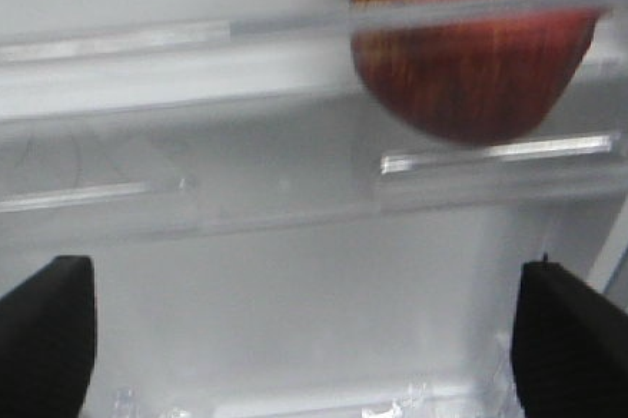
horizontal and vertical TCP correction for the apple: right 5 cm, then up 1 cm
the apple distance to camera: 21 cm
